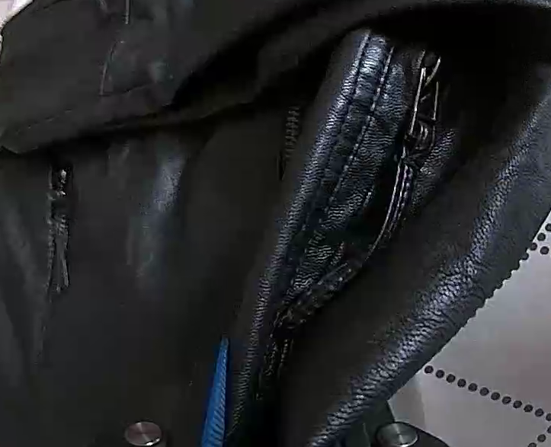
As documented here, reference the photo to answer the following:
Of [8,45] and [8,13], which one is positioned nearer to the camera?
[8,45]

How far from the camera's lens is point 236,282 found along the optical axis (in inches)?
7.35

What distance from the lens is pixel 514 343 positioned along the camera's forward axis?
137 millimetres

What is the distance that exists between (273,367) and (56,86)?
23.4 cm

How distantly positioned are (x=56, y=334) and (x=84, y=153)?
0.107m

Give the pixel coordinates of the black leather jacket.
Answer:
(302, 71)

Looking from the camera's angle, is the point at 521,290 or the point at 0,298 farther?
the point at 0,298

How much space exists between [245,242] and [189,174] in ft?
0.156

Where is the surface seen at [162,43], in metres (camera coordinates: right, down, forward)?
(-0.055, -0.088, 0.211)

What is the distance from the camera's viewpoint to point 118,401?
21.1 centimetres

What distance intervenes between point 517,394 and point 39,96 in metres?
0.297

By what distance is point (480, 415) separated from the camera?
13.9cm

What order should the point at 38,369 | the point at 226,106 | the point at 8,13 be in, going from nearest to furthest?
1. the point at 226,106
2. the point at 38,369
3. the point at 8,13

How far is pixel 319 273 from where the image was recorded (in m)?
0.102

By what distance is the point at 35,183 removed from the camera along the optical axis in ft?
0.900

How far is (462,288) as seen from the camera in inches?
3.23

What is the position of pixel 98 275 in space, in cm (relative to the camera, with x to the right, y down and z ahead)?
(-9.4, 2.8, 23.4)

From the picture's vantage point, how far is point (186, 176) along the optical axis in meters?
0.212
